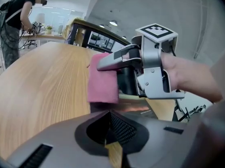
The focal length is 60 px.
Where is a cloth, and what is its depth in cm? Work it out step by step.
Location: (102, 83)
Endpoints: (88, 78), (117, 78)
Size in the image = 117 − 88 = 29 px
Physical size ≈ 7.0 cm
Distance = focal length × physical size ÷ size in the image = 60 × 7.0 ÷ 29 = 14.5 cm
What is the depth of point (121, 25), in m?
4.18
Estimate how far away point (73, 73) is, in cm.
19.2
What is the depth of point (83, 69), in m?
0.23
